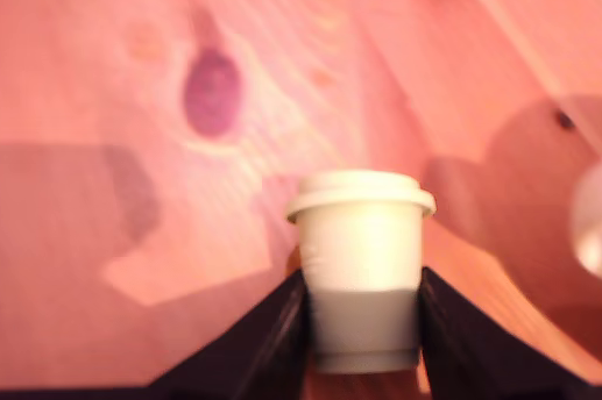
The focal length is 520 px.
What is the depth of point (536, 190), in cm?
16.1
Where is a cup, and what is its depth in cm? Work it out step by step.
Position in the image: (358, 216)
Opposite edges: (360, 170), (360, 372)
Size in pixels = 372 - 170 = 202 px
Actual size ≈ 4.4 cm
Distance = focal length · actual size / size in pixels = 520 · 4.4 / 202 = 11.3 cm
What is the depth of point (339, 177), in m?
0.118
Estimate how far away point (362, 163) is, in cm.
15.8
